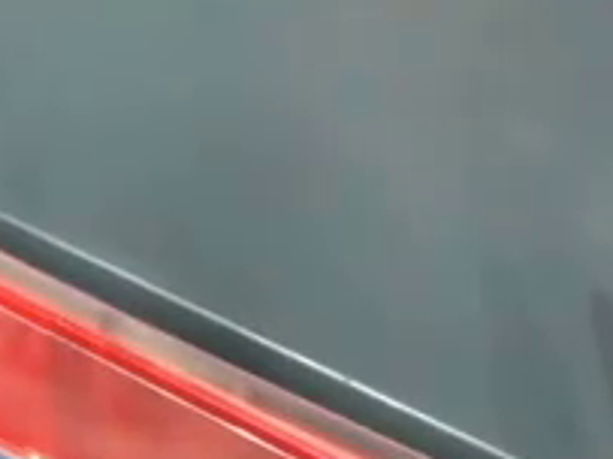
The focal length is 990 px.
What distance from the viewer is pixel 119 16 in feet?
0.714

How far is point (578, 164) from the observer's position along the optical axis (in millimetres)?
200

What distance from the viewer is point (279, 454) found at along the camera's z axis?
0.555 feet

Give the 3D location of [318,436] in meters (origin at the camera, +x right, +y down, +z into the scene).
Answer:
(0.001, 0.034, 0.165)

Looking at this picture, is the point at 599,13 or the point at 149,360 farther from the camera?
the point at 599,13

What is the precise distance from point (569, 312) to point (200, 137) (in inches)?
3.02

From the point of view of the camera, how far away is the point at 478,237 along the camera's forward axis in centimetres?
18.8

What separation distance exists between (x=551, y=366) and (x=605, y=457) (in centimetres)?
1.7

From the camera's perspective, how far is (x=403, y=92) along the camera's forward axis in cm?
20.9

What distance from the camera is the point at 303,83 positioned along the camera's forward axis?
0.685 feet

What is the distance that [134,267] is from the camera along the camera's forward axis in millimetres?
177

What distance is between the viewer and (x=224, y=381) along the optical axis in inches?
6.62

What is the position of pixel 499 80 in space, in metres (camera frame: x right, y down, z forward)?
(0.040, -0.032, 0.212)

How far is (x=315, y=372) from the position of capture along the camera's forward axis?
16.9 centimetres

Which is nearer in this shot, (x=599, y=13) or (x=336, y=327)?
(x=336, y=327)

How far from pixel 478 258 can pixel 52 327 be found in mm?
79

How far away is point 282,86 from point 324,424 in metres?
0.075

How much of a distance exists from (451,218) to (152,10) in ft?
0.270

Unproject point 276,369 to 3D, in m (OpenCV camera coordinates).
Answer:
(-0.006, 0.023, 0.168)

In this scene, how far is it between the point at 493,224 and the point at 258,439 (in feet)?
0.196
